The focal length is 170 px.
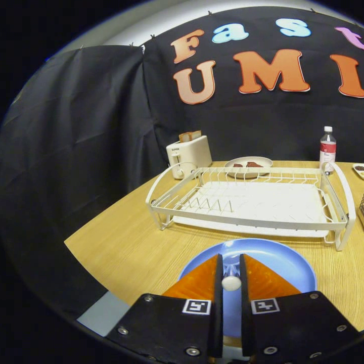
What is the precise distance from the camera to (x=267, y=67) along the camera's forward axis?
52.1cm

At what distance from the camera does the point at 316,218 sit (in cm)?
24.0

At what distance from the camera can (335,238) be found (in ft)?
0.558

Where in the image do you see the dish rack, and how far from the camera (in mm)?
(249, 202), 375 mm

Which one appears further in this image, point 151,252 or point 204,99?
point 204,99

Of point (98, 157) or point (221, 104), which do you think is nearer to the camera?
point (221, 104)

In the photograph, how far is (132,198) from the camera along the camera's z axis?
0.634 m

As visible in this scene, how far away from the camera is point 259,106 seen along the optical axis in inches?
25.48

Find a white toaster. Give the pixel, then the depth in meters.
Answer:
(189,155), 0.601 meters

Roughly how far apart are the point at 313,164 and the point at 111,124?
1.094 metres

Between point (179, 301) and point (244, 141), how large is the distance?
83.6cm

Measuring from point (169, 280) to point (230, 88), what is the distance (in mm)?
894

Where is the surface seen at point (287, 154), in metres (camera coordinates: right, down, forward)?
(0.494, -0.158, 0.662)

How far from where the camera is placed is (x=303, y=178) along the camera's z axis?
1.295 feet

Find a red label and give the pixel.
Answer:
[329,147]

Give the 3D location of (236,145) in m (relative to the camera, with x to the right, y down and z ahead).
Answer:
(0.275, -0.223, 0.811)

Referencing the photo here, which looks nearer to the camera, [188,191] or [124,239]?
[124,239]

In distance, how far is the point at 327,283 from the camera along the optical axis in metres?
0.111

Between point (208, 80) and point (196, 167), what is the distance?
22.76 inches

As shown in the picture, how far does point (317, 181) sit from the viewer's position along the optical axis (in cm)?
36.6

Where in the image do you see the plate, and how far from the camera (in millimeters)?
(280, 263), 186 millimeters
